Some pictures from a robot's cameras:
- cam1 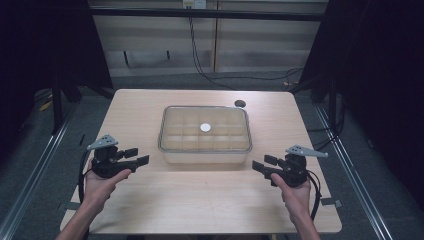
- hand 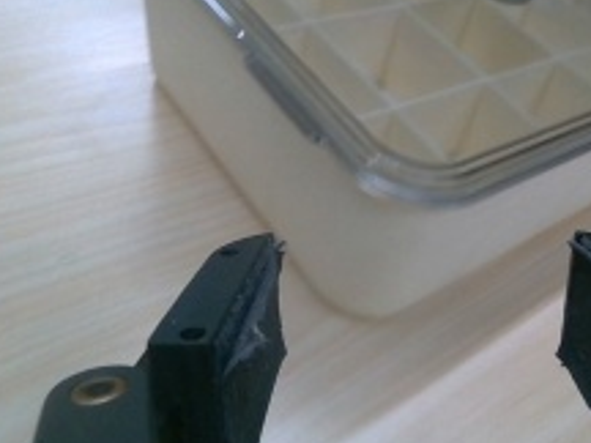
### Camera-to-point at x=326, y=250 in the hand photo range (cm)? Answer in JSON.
{"result_cm": 21.3}

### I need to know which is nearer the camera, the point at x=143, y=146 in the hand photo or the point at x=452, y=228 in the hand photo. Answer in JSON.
{"result": "point at x=452, y=228 in the hand photo"}

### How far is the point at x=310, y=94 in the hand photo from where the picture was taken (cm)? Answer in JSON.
{"result_cm": 18.0}

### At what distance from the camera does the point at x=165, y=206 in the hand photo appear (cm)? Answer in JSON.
{"result_cm": 25.6}

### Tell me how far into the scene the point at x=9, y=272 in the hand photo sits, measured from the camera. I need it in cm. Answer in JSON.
{"result_cm": 22.6}

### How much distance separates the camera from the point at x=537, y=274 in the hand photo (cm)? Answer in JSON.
{"result_cm": 26.1}

